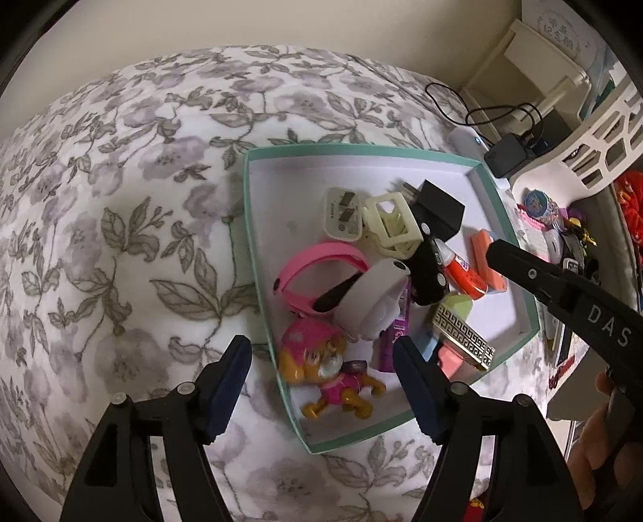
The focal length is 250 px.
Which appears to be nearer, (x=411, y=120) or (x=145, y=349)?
(x=145, y=349)

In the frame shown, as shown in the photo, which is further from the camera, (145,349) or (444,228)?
(444,228)

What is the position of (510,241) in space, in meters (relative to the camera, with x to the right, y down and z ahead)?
(0.235, -0.043, 0.238)

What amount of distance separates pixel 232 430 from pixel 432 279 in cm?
19.0

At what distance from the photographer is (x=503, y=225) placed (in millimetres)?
243

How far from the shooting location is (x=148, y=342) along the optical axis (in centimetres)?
14.9

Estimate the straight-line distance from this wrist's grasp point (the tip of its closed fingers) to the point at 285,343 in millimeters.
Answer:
24

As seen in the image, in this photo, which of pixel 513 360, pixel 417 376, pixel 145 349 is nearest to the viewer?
pixel 417 376

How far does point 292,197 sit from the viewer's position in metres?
0.20

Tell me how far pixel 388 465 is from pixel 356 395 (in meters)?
0.10

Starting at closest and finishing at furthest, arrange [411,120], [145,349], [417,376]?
[417,376] → [145,349] → [411,120]

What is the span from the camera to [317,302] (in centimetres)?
16.6

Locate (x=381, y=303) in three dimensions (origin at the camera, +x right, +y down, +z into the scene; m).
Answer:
(0.039, 0.017, 0.154)

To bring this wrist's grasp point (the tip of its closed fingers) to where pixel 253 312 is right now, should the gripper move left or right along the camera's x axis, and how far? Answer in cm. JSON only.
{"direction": "left", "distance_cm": 4.8}

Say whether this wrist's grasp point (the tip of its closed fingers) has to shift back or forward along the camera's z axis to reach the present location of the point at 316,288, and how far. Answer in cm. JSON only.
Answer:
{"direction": "forward", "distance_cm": 5.7}

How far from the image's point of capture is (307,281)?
187 millimetres

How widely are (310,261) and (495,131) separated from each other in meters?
0.51

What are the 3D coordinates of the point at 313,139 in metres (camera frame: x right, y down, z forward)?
(-0.008, -0.142, 0.229)

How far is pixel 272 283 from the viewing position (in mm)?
181

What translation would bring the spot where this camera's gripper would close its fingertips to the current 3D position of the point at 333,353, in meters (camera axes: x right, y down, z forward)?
(0.008, 0.011, 0.010)

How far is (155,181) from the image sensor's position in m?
0.18

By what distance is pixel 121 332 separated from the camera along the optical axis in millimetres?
144

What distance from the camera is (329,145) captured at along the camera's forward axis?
0.639ft

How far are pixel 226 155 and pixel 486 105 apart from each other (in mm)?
640

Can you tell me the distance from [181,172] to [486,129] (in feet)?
1.82

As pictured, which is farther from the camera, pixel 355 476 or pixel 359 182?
pixel 359 182

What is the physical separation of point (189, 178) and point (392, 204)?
19.3 cm
